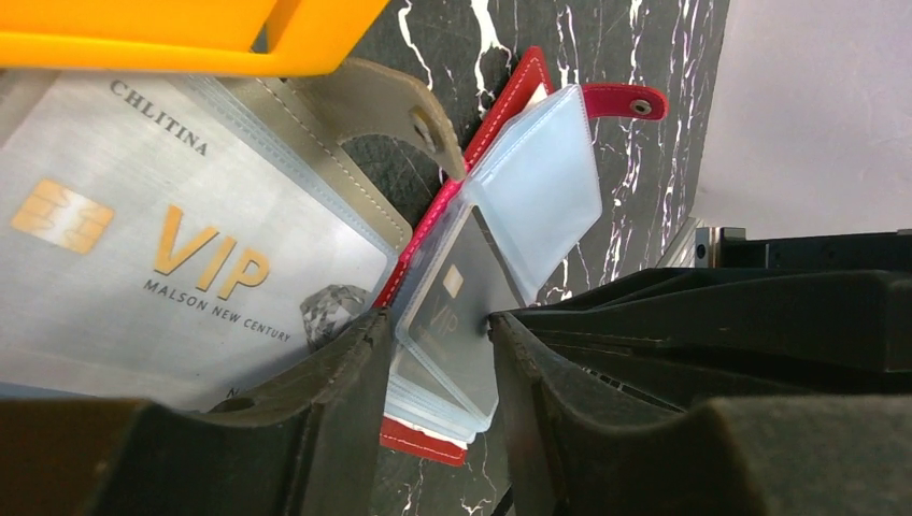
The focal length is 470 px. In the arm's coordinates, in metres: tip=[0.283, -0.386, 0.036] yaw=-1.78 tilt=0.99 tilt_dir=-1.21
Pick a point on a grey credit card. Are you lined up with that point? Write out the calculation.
Grey credit card: at (446, 313)
Spot straight below the gripper: (422, 310)
Gap right in the picture ≈ 0.012 m
Gap up in the picture ≈ -0.006 m
Picture right, in the arm's axes = (cos(yaw), sin(yaw)) = (cos(-1.78), sin(-1.78)) = (-0.208, -0.978)
Picture up, in the arm's axes = (-sin(yaw), cos(yaw)) = (0.978, -0.208)
Move = gap right × picture right + gap up × picture up = 0.012 × (-0.208, -0.978) + (-0.006) × (0.978, -0.208) = (-0.008, -0.010) m
Goal = tip + move = (0.283, -0.386) + (-0.008, -0.010) = (0.275, -0.396) m
Length of the move = √((-0.008)² + (-0.010)²) = 0.013 m
Lined up (within 0.02 m)? 0.013 < 0.02, so yes
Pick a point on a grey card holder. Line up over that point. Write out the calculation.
Grey card holder: at (366, 108)
Spot straight below the gripper: (422, 310)
Gap right in the picture ≈ -0.027 m
Gap up in the picture ≈ 0.067 m
Picture right, in the arm's axes = (cos(yaw), sin(yaw)) = (cos(-1.78), sin(-1.78)) = (-0.208, -0.978)
Picture up, in the arm's axes = (-sin(yaw), cos(yaw)) = (0.978, -0.208)
Move = gap right × picture right + gap up × picture up = -0.027 × (-0.208, -0.978) + 0.067 × (0.978, -0.208) = (0.071, 0.012) m
Goal = tip + move = (0.283, -0.386) + (0.071, 0.012) = (0.354, -0.374) m
Length of the move = √(0.071² + 0.012²) = 0.072 m
Lined up to begin with (within 0.02 m)? 0.072 ≥ 0.02, so no
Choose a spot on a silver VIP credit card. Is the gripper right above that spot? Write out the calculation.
Silver VIP credit card: at (161, 248)
Spot straight below the gripper: (422, 310)
Gap right in the picture ≈ -0.071 m
Gap up in the picture ≈ 0.044 m
Picture right, in the arm's axes = (cos(yaw), sin(yaw)) = (cos(-1.78), sin(-1.78)) = (-0.208, -0.978)
Picture up, in the arm's axes = (-sin(yaw), cos(yaw)) = (0.978, -0.208)
Move = gap right × picture right + gap up × picture up = -0.071 × (-0.208, -0.978) + 0.044 × (0.978, -0.208) = (0.058, 0.060) m
Goal = tip + move = (0.283, -0.386) + (0.058, 0.060) = (0.341, -0.326) m
Length of the move = √(0.058² + 0.060²) = 0.083 m
Lined up (within 0.02 m)? 0.083 ≥ 0.02, so no
